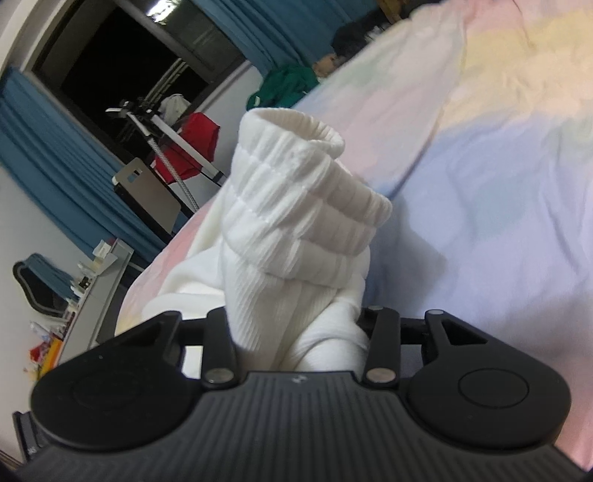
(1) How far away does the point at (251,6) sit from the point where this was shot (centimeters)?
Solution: 117.6
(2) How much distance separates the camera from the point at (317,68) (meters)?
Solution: 1.358
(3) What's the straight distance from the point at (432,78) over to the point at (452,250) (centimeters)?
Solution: 30.2
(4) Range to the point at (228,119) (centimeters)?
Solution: 161.0
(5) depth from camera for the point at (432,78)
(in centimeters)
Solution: 32.7
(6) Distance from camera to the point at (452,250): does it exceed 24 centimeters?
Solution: No
